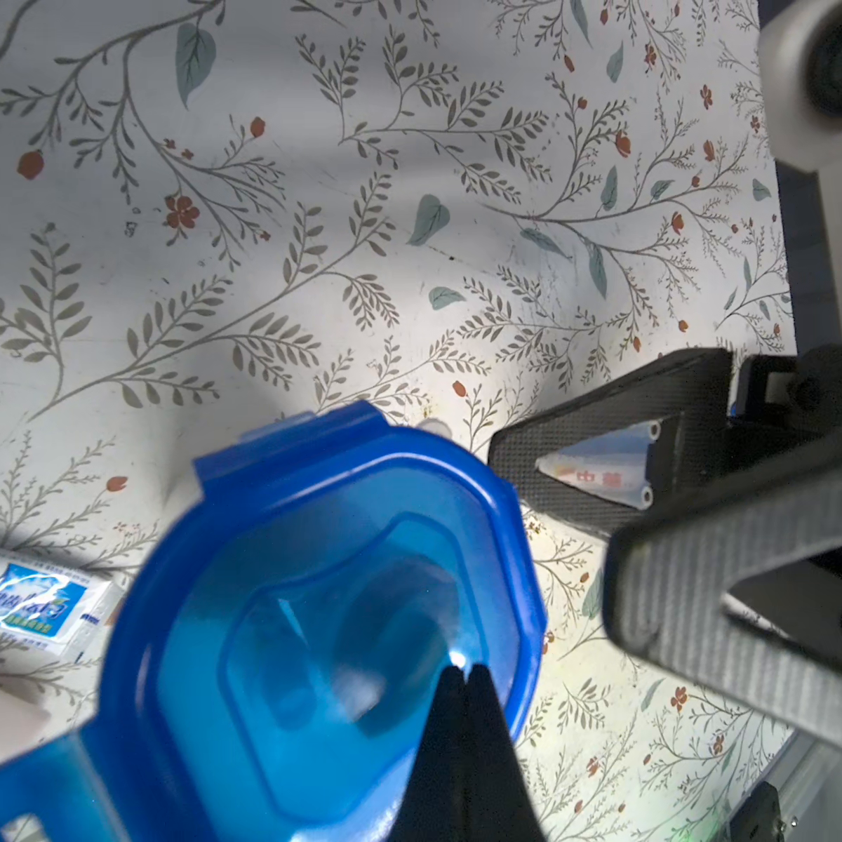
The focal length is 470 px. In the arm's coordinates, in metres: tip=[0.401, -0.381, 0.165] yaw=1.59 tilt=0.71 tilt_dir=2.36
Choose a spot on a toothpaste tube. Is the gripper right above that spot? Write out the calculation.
Toothpaste tube: at (28, 598)
Going straight down, the gripper lands at: (291, 538)
Error right in the picture ≈ -0.092 m
Error up in the picture ≈ -0.007 m
Picture right, in the arm's axes = (cos(yaw), sin(yaw)) = (cos(1.59), sin(1.59)) = (-0.019, 1.000)
Picture up, in the arm's axes = (-sin(yaw), cos(yaw)) = (-1.000, -0.019)
Move = error right · picture right + error up · picture up = -0.092 · (-0.019, 1.000) + (-0.007) · (-1.000, -0.019) = (0.009, -0.092) m
Goal = tip + move = (0.401, -0.381) + (0.009, -0.092) = (0.410, -0.473) m
Length of the move = √(0.009² + (-0.092)²) = 0.092 m
Lined up (within 0.02 m)? 0.092 ≥ 0.02, so no
